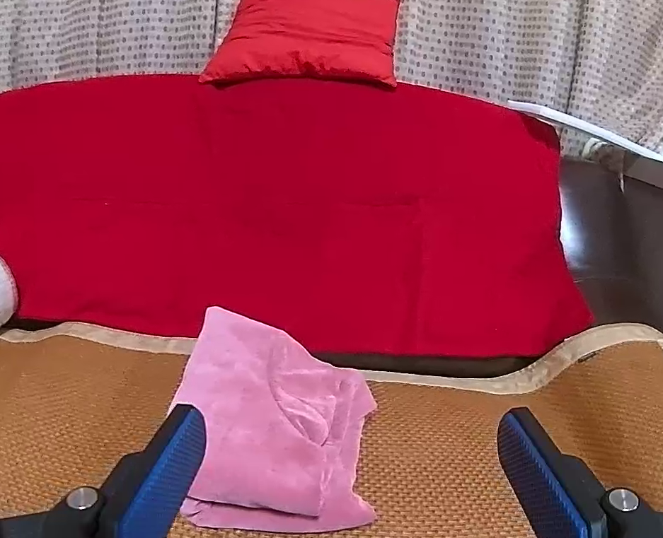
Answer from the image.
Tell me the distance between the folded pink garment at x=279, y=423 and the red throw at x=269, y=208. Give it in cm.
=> About 44.1 centimetres, straight-line.
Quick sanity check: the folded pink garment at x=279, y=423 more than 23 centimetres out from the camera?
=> Yes.
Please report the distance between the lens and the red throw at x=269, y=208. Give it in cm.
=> I'd estimate 75.5 centimetres.
